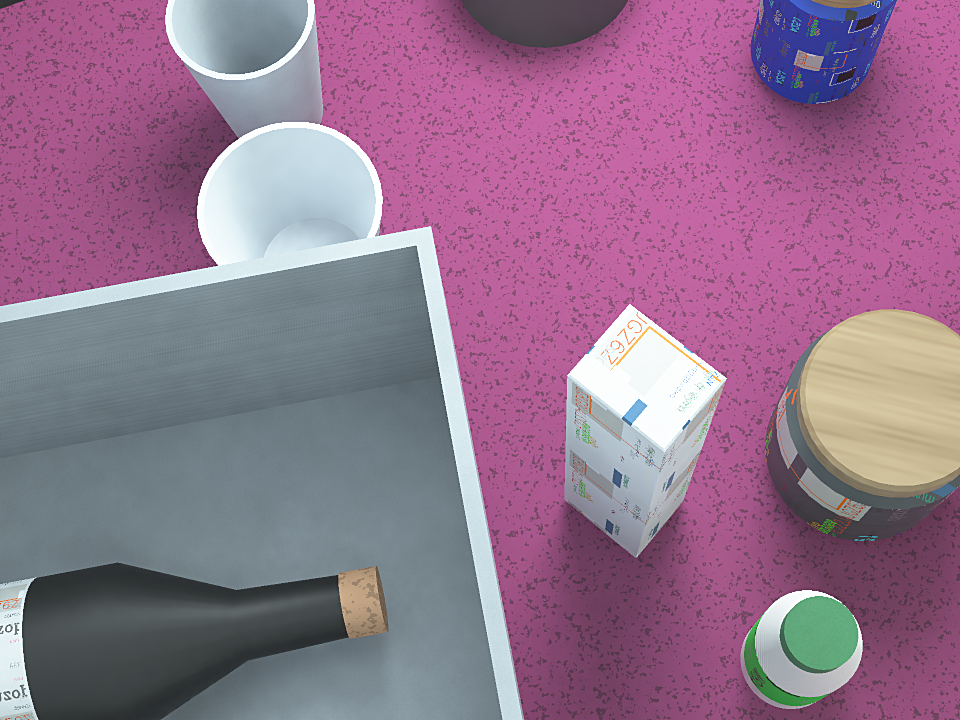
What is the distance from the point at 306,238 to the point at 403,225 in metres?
0.05

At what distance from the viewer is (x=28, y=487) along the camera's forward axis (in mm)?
739

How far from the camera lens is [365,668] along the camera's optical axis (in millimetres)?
703

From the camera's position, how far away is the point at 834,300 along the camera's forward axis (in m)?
0.75

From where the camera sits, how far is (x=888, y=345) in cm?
64.6

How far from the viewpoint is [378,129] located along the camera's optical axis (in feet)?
2.61

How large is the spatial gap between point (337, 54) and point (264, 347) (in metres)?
0.22

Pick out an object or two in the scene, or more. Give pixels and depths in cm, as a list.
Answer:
- cup (287, 193): 75.3 cm
- box (636, 428): 53.2 cm

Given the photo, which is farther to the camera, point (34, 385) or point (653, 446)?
point (34, 385)

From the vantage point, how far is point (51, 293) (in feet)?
2.54

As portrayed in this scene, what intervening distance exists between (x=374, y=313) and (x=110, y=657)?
7.26 inches

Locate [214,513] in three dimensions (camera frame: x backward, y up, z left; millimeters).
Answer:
(-730, -75, 129)

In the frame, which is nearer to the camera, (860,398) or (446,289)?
(860,398)

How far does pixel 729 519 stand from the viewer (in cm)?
72.0

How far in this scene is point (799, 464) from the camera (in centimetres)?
66.0

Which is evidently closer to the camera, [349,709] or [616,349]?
[616,349]

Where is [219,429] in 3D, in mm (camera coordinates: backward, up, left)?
(-744, -34, 129)

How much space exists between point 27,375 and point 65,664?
124 millimetres
